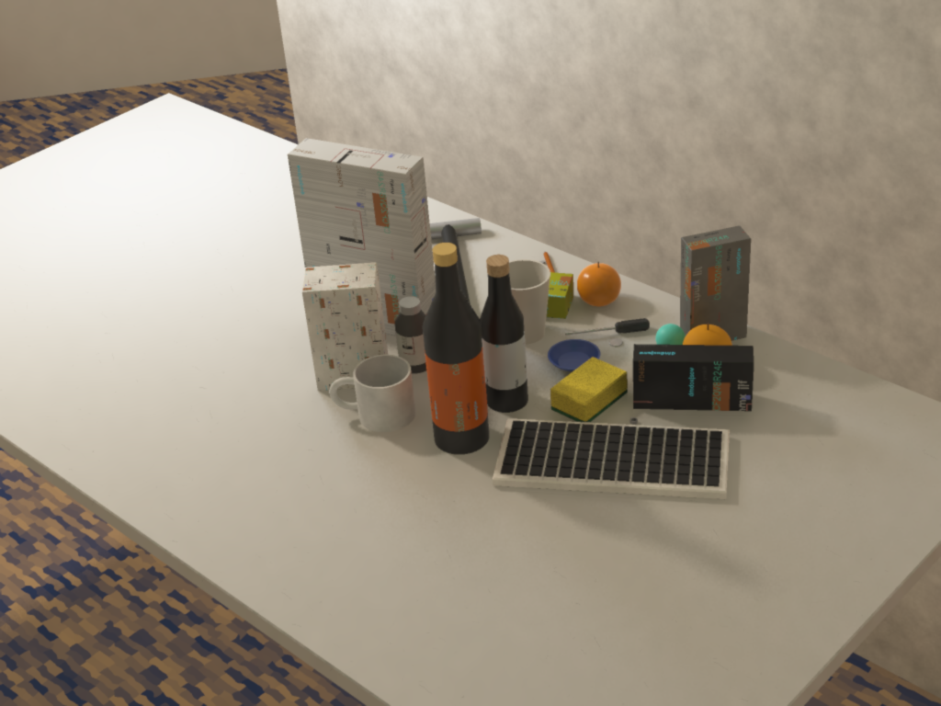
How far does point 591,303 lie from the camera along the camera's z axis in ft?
7.382

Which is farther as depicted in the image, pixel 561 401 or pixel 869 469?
pixel 561 401

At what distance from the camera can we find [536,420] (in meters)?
2.024

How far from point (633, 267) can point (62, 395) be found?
43.90 inches

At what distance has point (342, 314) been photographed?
6.774ft

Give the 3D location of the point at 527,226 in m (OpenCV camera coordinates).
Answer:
(0.112, -0.251, 2.941)

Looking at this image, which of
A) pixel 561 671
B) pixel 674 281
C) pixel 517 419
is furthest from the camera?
pixel 674 281

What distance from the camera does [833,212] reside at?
2.399 m

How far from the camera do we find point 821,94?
7.570ft

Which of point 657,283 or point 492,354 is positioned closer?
point 492,354

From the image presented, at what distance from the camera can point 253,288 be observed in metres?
2.381

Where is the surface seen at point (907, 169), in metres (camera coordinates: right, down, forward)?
(0.668, -0.280, 2.263)

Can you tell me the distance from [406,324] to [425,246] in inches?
4.95

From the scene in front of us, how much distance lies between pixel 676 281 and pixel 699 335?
657 millimetres

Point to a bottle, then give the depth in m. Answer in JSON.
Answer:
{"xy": [455, 361], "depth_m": 1.909}

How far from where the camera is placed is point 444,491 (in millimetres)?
1937

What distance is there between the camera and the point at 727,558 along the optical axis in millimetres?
1798

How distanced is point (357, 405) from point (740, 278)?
0.573 m
